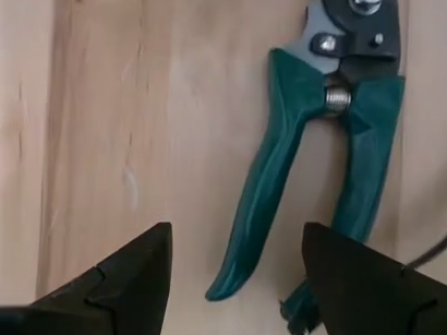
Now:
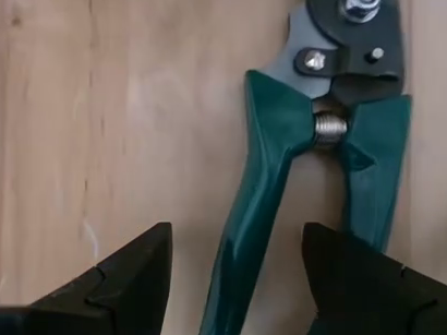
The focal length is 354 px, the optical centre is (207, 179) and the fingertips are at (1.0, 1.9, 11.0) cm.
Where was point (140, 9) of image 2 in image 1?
out of view
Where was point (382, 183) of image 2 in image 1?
[378, 149]
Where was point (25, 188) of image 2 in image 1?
[78, 137]
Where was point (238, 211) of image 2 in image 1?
[258, 165]
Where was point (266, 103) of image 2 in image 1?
[286, 76]
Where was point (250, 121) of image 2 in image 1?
[272, 90]
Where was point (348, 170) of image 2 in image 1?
[351, 134]
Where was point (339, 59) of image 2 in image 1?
[347, 43]
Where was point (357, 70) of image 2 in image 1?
[361, 52]
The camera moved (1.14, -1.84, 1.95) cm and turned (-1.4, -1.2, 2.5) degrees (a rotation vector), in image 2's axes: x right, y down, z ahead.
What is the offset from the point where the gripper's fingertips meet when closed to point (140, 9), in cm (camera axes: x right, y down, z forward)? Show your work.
Match in image 1: out of view, so can't triangulate
Estimated depth ≈ 10.8 cm
Right of the camera = (x − centre x) × depth / focal length = (140 − 207) × 10.8 / 354 = -2.0 cm
Down from the camera = (y − centre y) × depth / focal length = (9 − 179) × 10.8 / 354 = -5.2 cm
Offset = (right, down, depth) − fingertips = (-2.0, -5.2, 10.8) − (1.0, 1.9, 11.0) = (-3.0, -7.1, -0.2) cm
Would closing now pinch that exact spot? no
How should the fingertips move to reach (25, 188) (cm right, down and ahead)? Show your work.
Match in image 1: (78, 137)
Lens distortion: small
Corrected for the turn = (78, 137) rotated by (1.4, 1.2, -2.5) degrees = (84, 134)
Disparity in x = 84 − 25 = 59 px
Pixels from centre = 84 − 207 = -123 px
Depth = (focal length × move right − pixels from centre × move ahead) / disparity = (354 × 1.14 − (-123) × 1.95) / 59 = (403.56 − (-239.85)) / 59 = 643.41 / 59 = 10.9 cm
Right of the camera = (x − centre x) × depth / focal length = (25 − 207) × 10.9 / 354 = -5.6 cm
Down from the camera = (y − centre y) × depth / focal length = (188 − 179) × 10.9 / 354 = 0.3 cm
Offset = (right, down, depth) − fingertips = (-5.6, 0.3, 10.9) − (1.0, 1.9, 11.0) = (-6.6, -1.6, -0.1) cm
Would closing now pinch that exact spot? no
